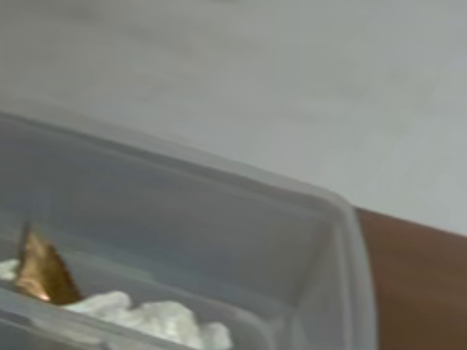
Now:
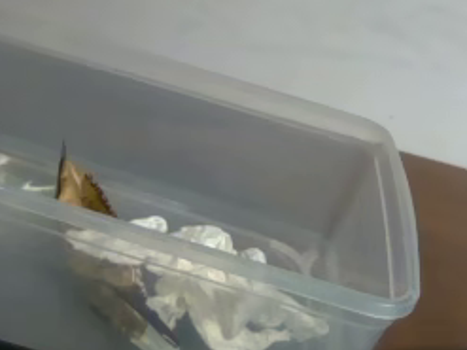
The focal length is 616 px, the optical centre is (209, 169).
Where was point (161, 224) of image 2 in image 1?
[123, 299]
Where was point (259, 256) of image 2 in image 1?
[222, 333]
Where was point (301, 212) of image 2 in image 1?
[266, 281]
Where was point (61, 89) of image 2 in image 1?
[26, 158]
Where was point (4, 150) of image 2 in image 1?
out of view
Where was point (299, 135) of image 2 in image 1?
[263, 205]
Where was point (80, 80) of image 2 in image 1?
[45, 149]
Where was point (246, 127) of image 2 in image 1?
[211, 197]
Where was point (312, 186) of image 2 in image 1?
[277, 255]
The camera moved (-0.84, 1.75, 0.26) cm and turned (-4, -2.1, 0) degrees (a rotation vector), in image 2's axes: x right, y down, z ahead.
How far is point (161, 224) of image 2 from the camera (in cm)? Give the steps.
In image 1: (123, 299)
Lens distortion: small
Corrected for the turn = (123, 299) rotated by (4, 2.1, 0) degrees = (147, 254)
Shift in y = 254 - 224 = 30 px
Pixels from centre = 254 - 169 = 85 px
Depth = (focal length * move down - pixels from centre * move ahead) / shift = (616 * 1.75 - 85 * 0.26) / 30 = (1078 - 22.1) / 30 = 1055.9 / 30 = 35.2 cm
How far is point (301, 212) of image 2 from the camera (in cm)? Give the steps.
In image 1: (266, 281)
Lens distortion: small
Corrected for the turn = (266, 281) rotated by (4, 2.1, 0) degrees = (288, 237)
Shift in y = 237 - 212 = 25 px
Pixels from centre = 237 - 169 = 68 px
Depth = (focal length * move down - pixels from centre * move ahead) / shift = (616 * 1.75 - 68 * 0.26) / 25 = (1078 - 17.68) / 25 = 1060.32 / 25 = 42.4 cm
